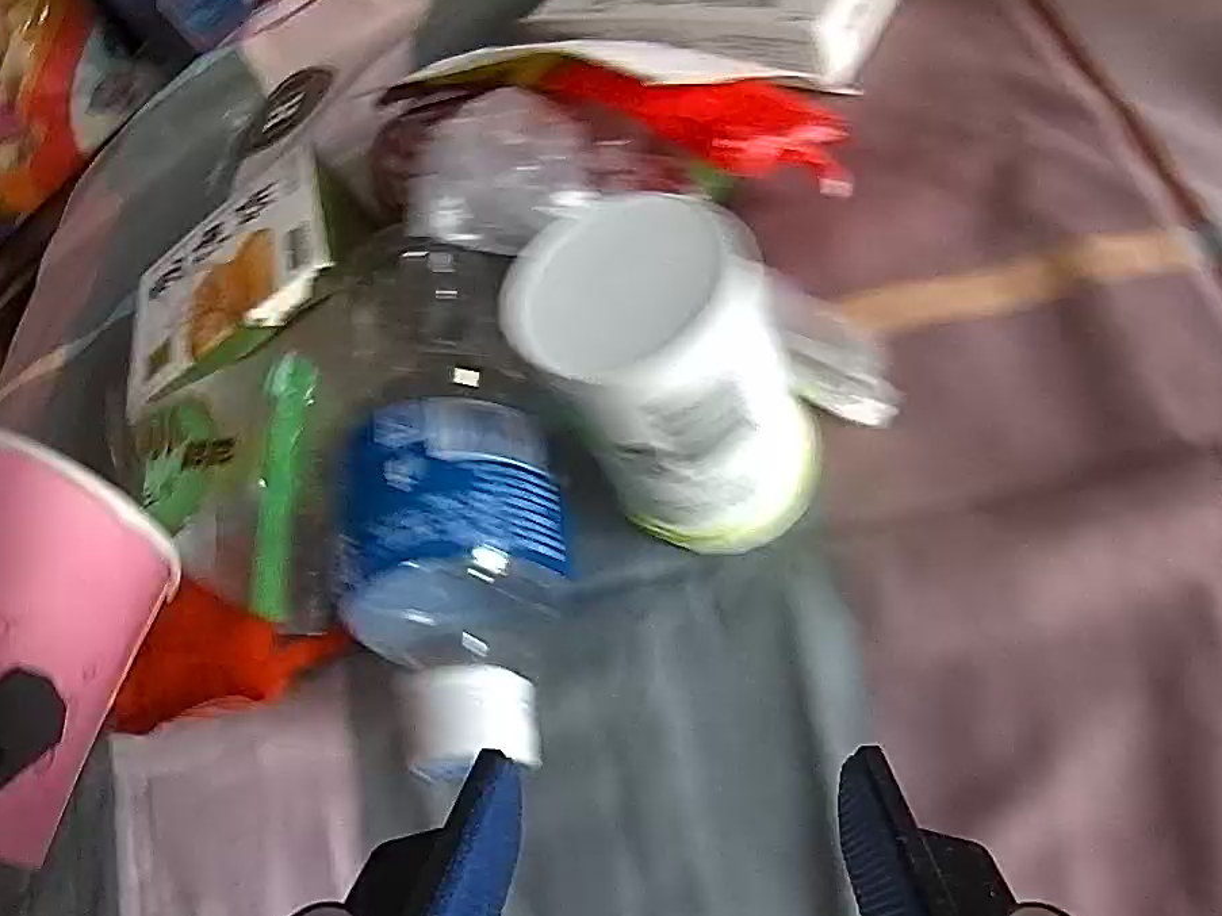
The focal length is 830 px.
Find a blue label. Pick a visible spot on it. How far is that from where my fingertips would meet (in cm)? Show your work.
Where the fingertips would meet: at (684, 794), depth ≈ 12.9 cm
Blue label: at (454, 482), depth ≈ 19.0 cm
Ahead = object depth - fingertip depth = 19.0 - 12.9 = 6.1 cm
Right of the fingertips ≈ -5.4 cm
Down from the fingertips ≈ -5.6 cm
Total distance = sqrt(ahead^2 + right^2 + down^2) = sqrt(6.1^2 + (-5.4)^2 + (-5.6)^2) = 9.9 cm
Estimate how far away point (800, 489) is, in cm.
22.1
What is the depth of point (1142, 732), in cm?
17.5
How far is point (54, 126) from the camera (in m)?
0.50
